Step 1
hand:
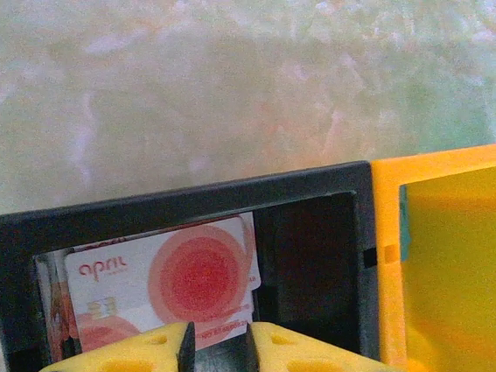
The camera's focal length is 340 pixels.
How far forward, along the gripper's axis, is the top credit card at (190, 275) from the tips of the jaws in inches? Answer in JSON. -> {"value_in": 2.5}
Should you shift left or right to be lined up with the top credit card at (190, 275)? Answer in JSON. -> {"value": "left"}
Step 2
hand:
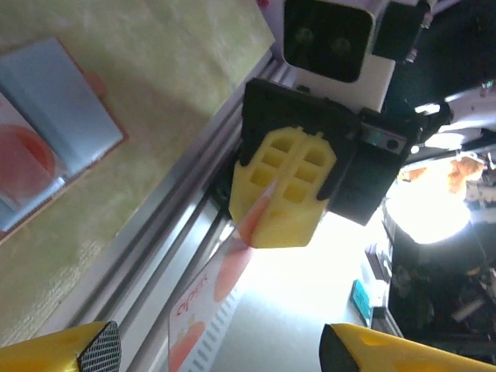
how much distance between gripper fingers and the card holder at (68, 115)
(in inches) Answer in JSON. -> {"value_in": 9.5}
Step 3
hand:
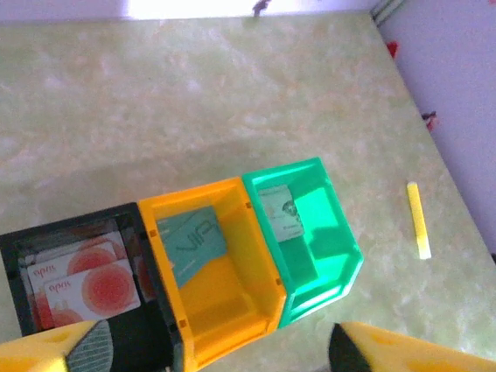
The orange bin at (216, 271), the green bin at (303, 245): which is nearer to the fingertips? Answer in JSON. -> {"value": "orange bin"}
